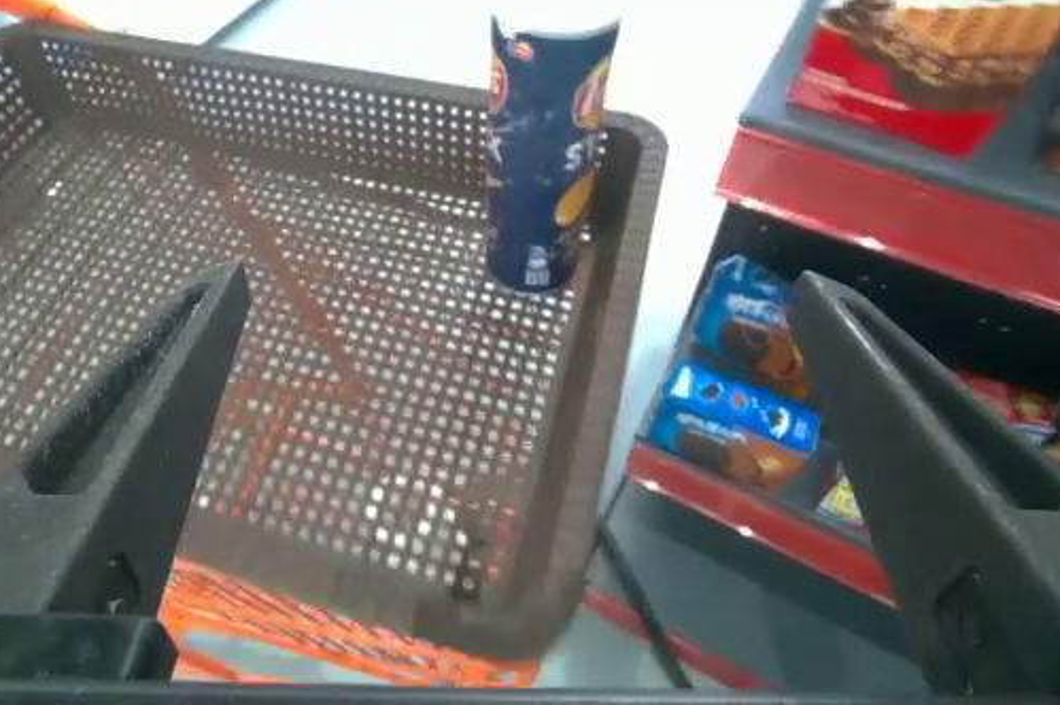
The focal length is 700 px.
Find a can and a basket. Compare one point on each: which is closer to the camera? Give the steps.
Can: pixel (542, 153), depth ≈ 37.8 cm
Basket: pixel (103, 260), depth ≈ 51.5 cm
Compare the depths: 37.8 < 51.5
Answer: can
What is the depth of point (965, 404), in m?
0.09
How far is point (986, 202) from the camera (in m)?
0.34
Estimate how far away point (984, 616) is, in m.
0.08
